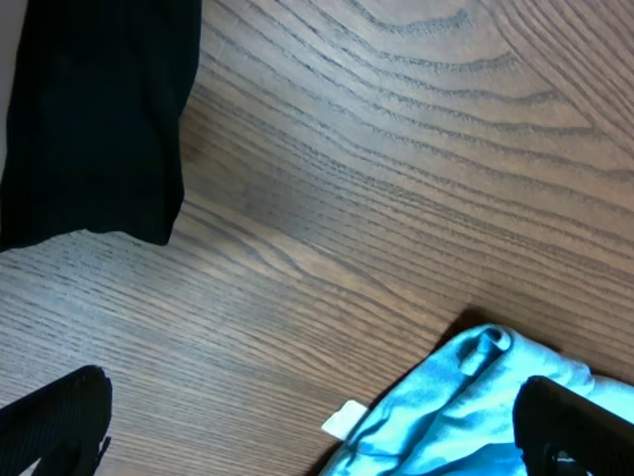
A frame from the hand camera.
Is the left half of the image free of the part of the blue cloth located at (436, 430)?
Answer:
Yes.
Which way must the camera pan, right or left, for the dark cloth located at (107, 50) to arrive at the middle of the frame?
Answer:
Left.
